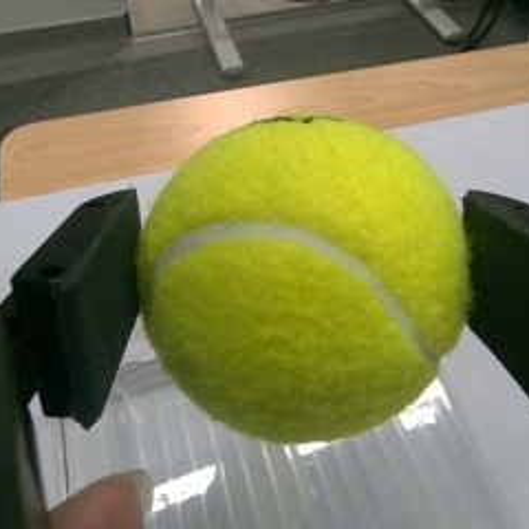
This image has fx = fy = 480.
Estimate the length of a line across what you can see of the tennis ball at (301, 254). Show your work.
Actual size ≈ 5.4 cm
Endpoints: (289, 117), (318, 439)
Apparent size = √((318 − 289)² + (439 − 117)²) = 323 px
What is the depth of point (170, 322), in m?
0.07
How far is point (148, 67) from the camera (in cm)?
152.1
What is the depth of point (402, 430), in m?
0.21
